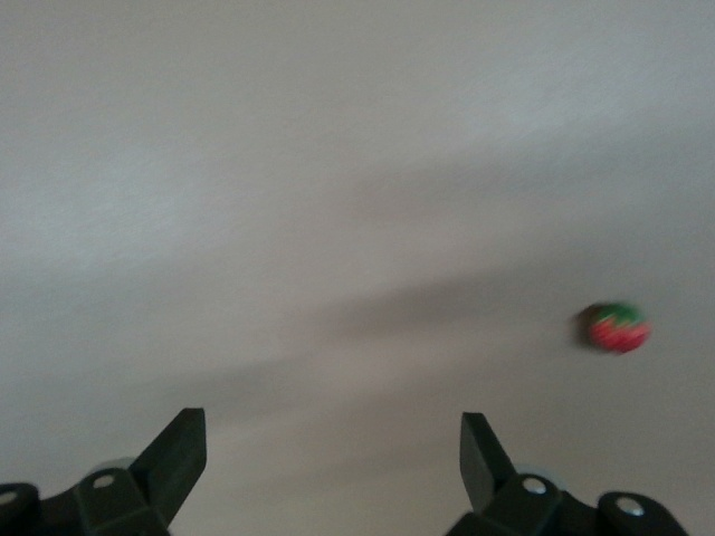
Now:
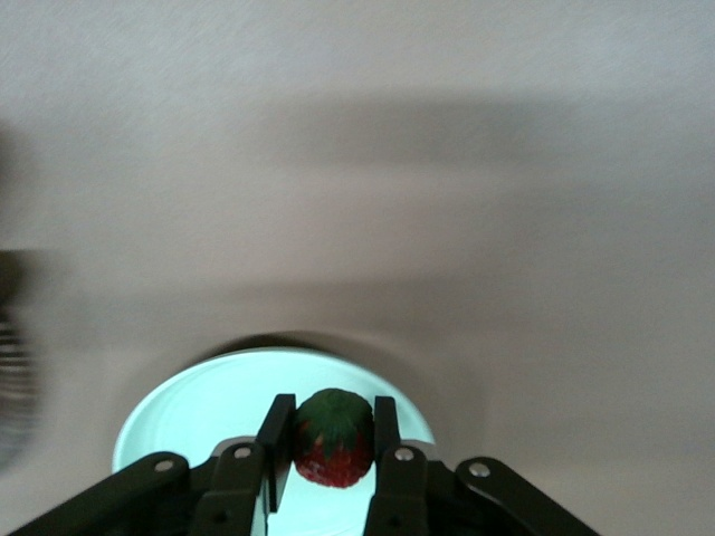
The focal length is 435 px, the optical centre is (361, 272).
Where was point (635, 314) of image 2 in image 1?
[287, 462]
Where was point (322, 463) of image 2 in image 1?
moved
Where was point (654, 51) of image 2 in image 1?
[186, 268]
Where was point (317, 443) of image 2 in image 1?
moved
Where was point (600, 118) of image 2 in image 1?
[169, 322]
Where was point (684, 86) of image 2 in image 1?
[224, 285]
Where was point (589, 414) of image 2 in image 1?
out of view
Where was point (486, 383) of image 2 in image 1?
out of view
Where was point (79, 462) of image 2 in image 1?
out of view
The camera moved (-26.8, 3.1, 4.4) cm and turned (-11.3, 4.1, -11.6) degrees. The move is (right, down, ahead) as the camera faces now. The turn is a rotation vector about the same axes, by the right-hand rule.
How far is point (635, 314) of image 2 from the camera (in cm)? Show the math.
Same point in image 1: (287, 462)
Lens distortion: small
Corrected for the turn = (287, 462) rotated by (11.3, -4.1, 11.6) degrees = (233, 349)
Parallax in x = 233 - 635 = -402 px
Pixels from centre = 233 - 361 = -128 px
Depth = (focal length × move right - pixels from centre × move ahead) / parallax = (435 × (-26.8) - (-128) × 4.4) / (-402) = (-11658 - (-563.2)) / (-402) = -11094.8 / (-402) = 27.6 cm
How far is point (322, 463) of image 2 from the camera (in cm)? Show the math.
Same point in image 1: it moved, so can't triangulate
Depth by eye ≈ 13.6 cm
